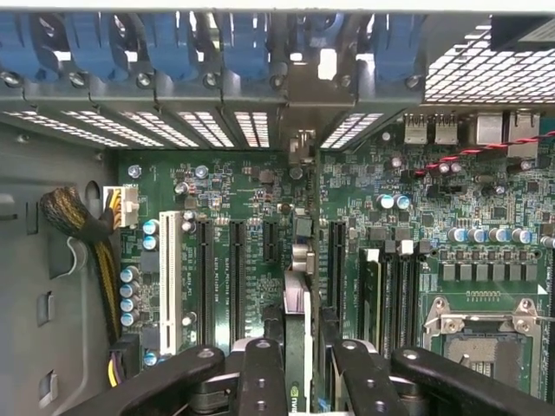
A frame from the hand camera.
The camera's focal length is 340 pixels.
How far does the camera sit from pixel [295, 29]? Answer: approximately 9.5 cm
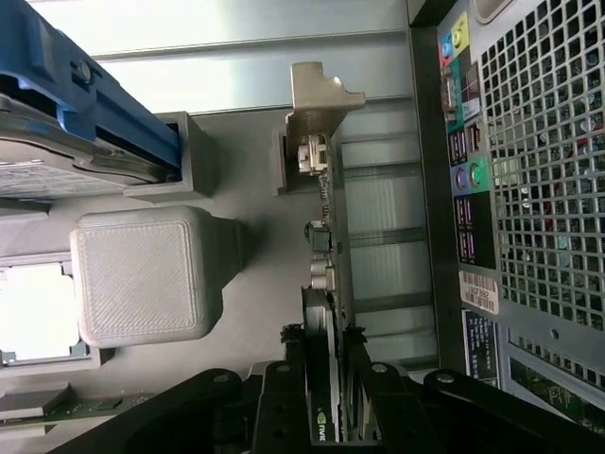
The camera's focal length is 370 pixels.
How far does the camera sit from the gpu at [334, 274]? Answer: approximately 14.6 cm
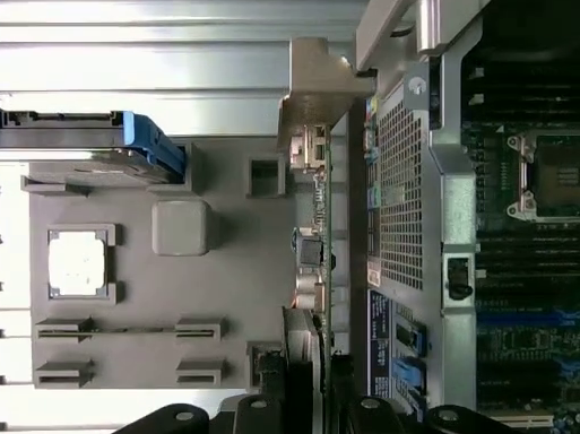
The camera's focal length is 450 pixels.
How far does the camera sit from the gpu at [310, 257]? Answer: approximately 14.9 cm
